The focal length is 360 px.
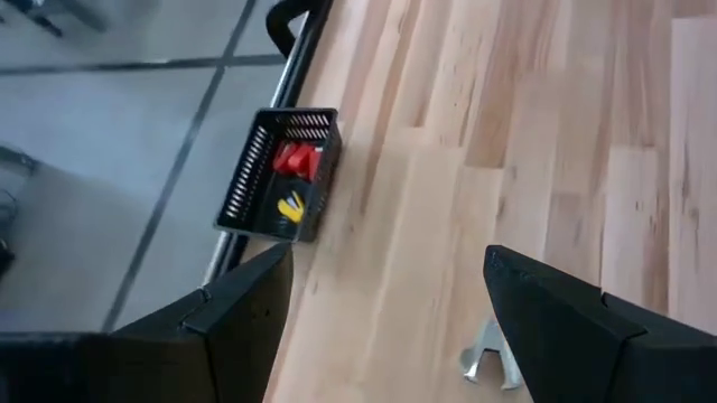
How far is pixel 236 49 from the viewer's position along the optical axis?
6.853 ft

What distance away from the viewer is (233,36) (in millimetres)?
2154

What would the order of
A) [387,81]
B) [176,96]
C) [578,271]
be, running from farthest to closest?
[176,96] > [387,81] > [578,271]

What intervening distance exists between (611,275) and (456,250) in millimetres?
126

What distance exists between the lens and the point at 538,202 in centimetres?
33.5

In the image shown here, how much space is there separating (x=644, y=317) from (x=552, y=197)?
295 mm

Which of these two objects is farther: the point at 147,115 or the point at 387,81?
the point at 147,115

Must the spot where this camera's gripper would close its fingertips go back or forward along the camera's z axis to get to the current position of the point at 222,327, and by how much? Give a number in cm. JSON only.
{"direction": "back", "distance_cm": 4.8}

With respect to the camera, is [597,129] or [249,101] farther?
[249,101]

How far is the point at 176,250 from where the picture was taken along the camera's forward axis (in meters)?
1.667

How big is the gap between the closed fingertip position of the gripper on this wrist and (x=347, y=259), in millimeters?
278

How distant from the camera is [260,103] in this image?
1830 mm

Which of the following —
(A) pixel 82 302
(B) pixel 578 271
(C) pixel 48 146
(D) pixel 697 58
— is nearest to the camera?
(B) pixel 578 271

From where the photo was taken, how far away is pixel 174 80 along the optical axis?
7.246ft

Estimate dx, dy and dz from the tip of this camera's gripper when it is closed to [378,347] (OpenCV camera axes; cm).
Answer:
(0.6, 11.4, 22.9)

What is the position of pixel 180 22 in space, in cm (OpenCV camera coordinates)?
(-122.4, -124.0, 244.3)

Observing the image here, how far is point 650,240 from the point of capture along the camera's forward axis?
292 millimetres

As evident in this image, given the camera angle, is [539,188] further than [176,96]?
No

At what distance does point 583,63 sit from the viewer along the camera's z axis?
369mm

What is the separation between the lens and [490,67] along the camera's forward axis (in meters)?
0.407

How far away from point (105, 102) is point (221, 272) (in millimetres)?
2638

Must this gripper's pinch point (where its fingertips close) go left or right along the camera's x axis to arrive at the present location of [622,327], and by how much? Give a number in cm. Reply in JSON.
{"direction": "right", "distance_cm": 3.5}

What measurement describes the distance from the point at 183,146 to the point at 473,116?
1.894 m

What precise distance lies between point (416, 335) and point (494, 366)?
0.229 ft

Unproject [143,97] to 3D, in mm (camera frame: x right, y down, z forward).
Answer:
(-1366, -675, 2263)

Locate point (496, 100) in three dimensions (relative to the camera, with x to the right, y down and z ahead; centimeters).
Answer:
(14.6, -11.3, 38.9)

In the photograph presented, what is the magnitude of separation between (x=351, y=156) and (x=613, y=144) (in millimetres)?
263
